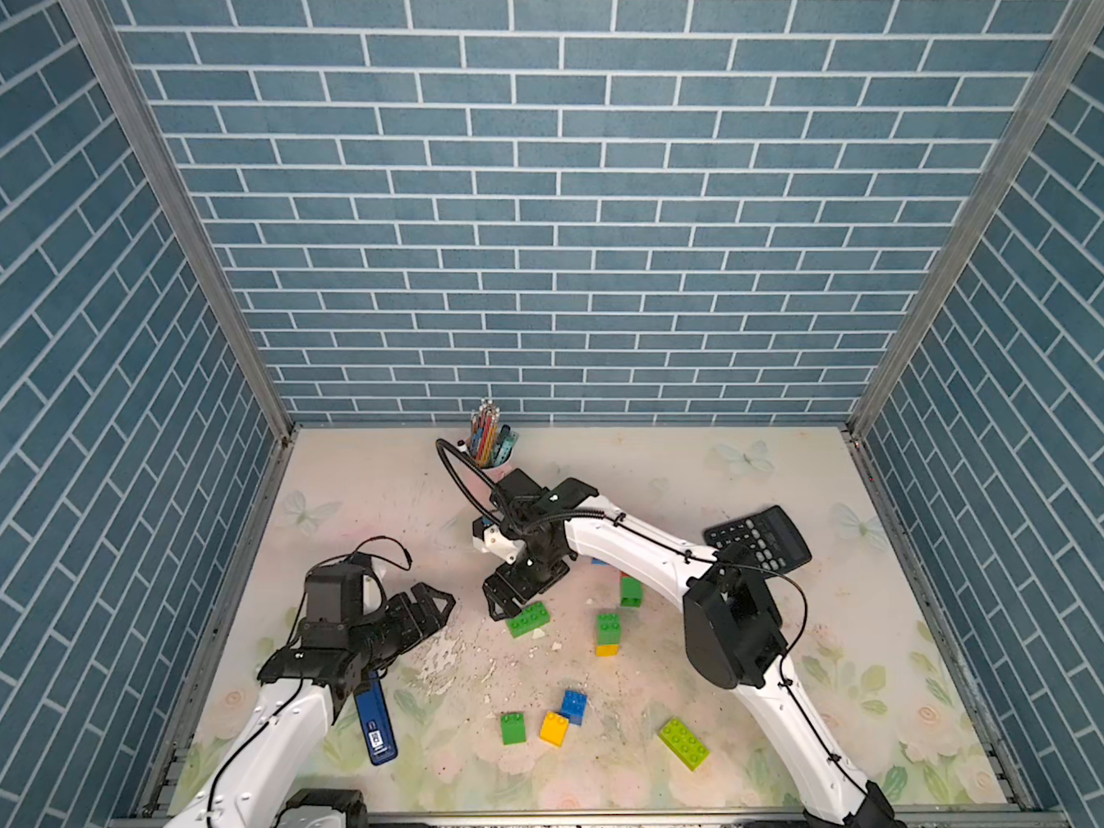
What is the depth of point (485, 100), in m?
0.809
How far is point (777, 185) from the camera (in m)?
0.901
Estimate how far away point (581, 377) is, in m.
1.177
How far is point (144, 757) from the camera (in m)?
0.852
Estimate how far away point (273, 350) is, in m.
1.122
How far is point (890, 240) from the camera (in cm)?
96.6
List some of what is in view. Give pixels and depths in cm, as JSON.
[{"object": "long lime lego brick", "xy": [679, 737], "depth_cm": 83.6}, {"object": "small blue lego", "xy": [574, 704], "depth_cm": 83.8}, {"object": "yellow lego", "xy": [554, 729], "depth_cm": 83.7}, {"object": "small green lego", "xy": [512, 723], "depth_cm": 83.8}]
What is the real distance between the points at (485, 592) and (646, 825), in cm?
37.4
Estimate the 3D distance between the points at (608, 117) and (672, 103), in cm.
8.7
